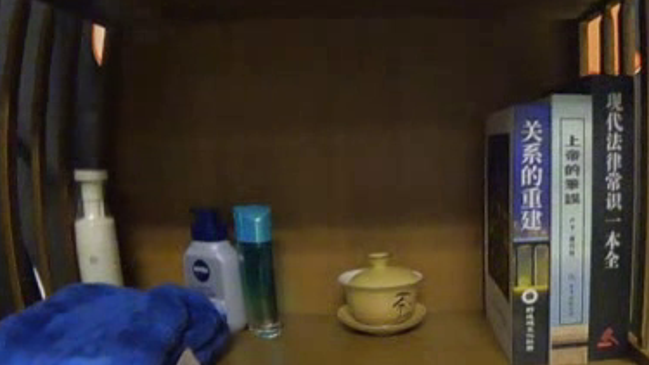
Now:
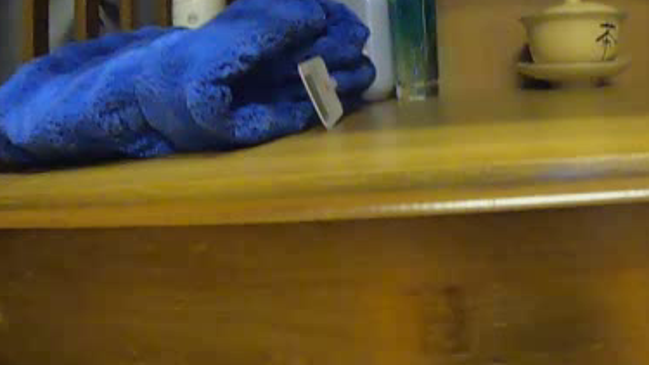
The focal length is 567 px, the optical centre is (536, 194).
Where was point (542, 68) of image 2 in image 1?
[356, 324]
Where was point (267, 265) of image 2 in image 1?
out of view
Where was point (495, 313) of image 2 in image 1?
out of view
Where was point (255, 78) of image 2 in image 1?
out of view
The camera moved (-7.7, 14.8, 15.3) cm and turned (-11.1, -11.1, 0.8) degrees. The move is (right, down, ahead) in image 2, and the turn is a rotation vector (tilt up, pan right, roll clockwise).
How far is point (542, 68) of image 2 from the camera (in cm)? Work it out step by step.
Match in image 1: (356, 324)
Lens distortion: too large to triangulate
Depth ≈ 42.2 cm
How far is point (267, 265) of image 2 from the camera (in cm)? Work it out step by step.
Match in image 1: out of view, so can't triangulate
Depth ≈ 13.6 cm
